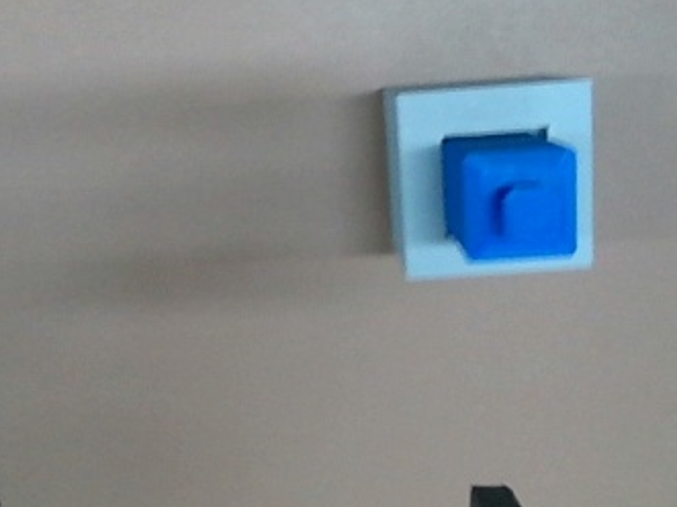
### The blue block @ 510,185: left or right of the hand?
right

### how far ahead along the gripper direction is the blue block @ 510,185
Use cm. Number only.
17.8

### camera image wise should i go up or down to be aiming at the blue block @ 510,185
up

